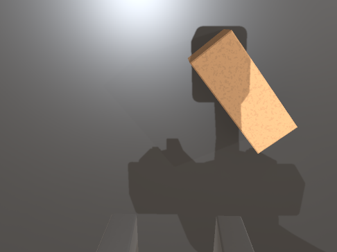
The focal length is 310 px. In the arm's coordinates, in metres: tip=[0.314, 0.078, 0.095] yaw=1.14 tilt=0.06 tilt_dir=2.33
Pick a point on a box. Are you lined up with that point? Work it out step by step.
Box: pixel (242, 90)
Spot straight below the gripper: (174, 119)
Error right in the image: about 0.042 m
Error up in the image: about 0.029 m
Image right, in the arm's axes = (cos(yaw), sin(yaw)) = (cos(1.14), sin(1.14)) = (0.418, 0.909)
Image up, in the arm's axes = (-sin(yaw), cos(yaw)) = (-0.909, 0.418)
Move = error right * image right + error up * image up = 0.042 * (0.418, 0.909) + 0.029 * (-0.909, 0.418) = (-0.009, 0.050) m
New position = tip + move = (0.314, 0.078) + (-0.009, 0.050) = (0.305, 0.128) m
Distance to move = sqrt((-0.009)^2 + 0.050^2) = 0.051 m
Lined up (within 0.02 m)? 0.051 >= 0.02, so no
